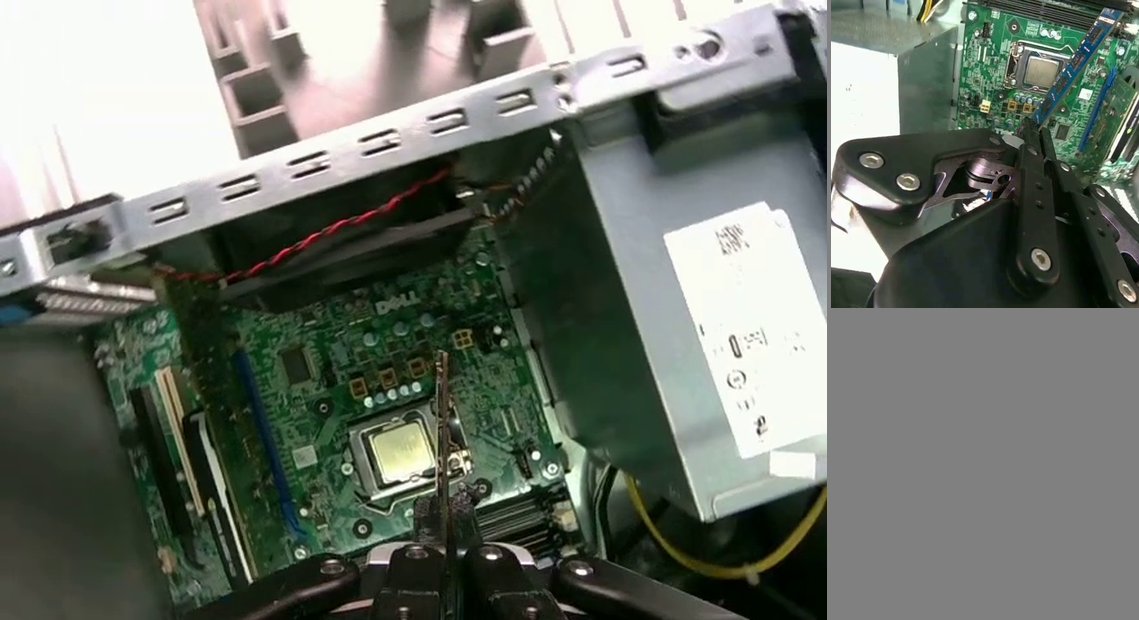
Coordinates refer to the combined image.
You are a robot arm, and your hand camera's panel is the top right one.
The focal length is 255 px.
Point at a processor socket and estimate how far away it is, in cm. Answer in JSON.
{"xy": [1037, 71], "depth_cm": 27.5}
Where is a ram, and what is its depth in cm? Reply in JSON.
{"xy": [1076, 61], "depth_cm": 17.1}
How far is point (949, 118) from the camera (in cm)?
31.6
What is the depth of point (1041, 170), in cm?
11.5
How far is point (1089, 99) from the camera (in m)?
0.295
